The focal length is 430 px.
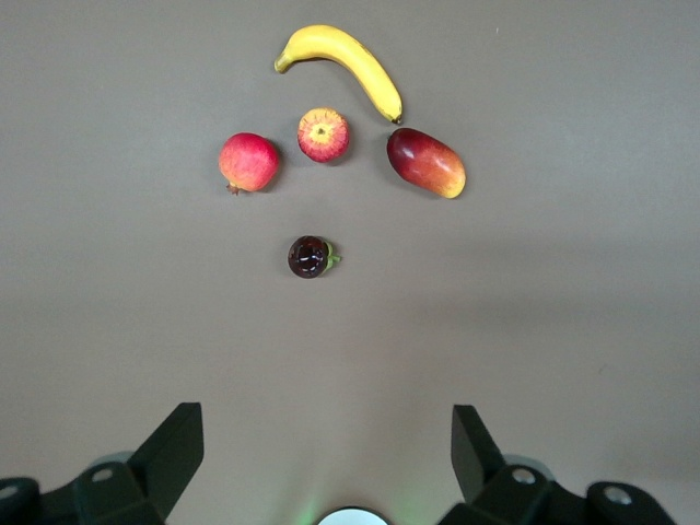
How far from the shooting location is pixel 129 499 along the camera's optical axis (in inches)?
3.63

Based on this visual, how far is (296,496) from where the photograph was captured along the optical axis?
2.382 ft

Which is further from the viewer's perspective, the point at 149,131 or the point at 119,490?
the point at 149,131

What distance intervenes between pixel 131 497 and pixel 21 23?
0.782 m

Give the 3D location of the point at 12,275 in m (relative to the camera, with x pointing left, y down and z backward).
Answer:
(0.551, 0.013, -0.679)

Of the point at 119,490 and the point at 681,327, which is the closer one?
the point at 119,490

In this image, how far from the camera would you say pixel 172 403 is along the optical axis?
707 mm

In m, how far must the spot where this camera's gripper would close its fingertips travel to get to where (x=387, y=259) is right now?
0.490

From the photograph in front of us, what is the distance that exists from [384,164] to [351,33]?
186 millimetres

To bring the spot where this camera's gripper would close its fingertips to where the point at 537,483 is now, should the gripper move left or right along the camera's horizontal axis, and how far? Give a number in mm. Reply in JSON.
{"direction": "right", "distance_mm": 55}

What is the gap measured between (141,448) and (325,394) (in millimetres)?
593

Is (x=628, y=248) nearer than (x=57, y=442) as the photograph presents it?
Yes

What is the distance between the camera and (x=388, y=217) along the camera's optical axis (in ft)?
2.075

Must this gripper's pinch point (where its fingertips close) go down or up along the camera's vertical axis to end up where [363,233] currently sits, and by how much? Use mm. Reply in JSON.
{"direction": "up", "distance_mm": 113}

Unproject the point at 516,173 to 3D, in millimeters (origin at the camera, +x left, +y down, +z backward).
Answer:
(-236, -136, -610)

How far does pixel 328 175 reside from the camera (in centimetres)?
62.6

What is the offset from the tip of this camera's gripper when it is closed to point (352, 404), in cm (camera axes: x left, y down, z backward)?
(-0.9, 16.1, -52.5)

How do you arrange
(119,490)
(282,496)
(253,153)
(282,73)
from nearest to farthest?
(119,490) < (253,153) < (282,73) < (282,496)

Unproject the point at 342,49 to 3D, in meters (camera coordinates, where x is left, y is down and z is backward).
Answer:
(0.014, -0.288, -0.558)

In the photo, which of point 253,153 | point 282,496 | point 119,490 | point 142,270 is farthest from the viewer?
point 282,496

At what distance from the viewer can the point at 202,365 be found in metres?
0.691

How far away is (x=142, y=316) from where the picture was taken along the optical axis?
2.236ft

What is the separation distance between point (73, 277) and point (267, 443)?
1.363 ft

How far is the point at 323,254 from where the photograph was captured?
0.605m

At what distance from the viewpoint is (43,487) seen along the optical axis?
74.9cm

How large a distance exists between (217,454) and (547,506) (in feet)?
2.401

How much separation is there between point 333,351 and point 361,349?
0.046 metres
